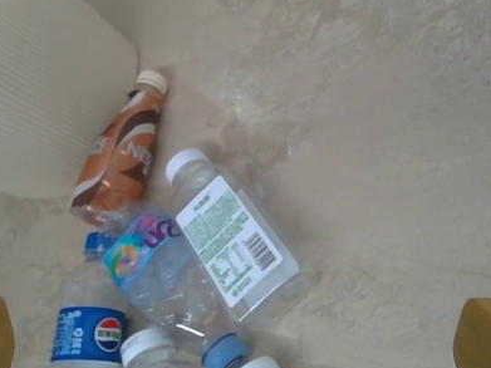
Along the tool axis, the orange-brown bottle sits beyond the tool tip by thirteen inches.
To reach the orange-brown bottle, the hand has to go left.
